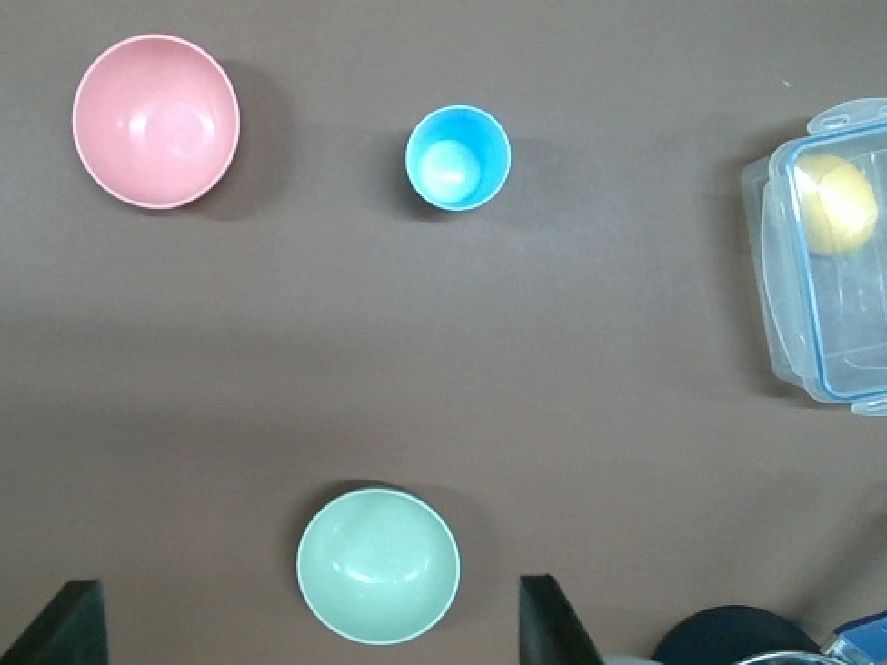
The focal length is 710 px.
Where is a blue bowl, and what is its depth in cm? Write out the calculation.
Position in the image: (458, 146)
Endpoints: (406, 158), (509, 158)
Apparent size = 509 − 406 = 103 px
Physical size ≈ 8.0 cm
Distance = focal length × physical size / apparent size = 710 × 8.0 / 103 = 55.1 cm
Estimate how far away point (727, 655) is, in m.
0.555
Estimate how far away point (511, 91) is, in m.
0.582
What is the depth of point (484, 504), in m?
0.621
